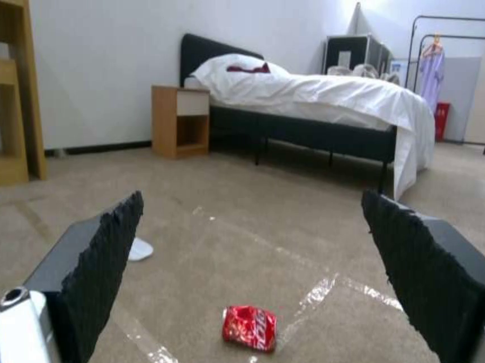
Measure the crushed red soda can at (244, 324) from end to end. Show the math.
True size ≈ 12.5 cm
Edge pixels: (224, 319), (275, 333)
Apparent size = √((275 - 224)² + (333 - 319)²) = 53 px
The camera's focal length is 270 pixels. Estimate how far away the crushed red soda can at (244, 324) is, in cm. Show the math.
Depth = focal length × true size / apparent size = 270 × 12.5 / 53 = 63.7 cm
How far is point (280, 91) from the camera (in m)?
2.103
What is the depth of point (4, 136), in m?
1.643
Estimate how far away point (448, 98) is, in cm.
507.4
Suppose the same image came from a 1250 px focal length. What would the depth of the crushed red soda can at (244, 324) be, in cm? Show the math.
Depth = focal length × true size / apparent size = 1250 × 12.5 / 53 = 294.8 cm
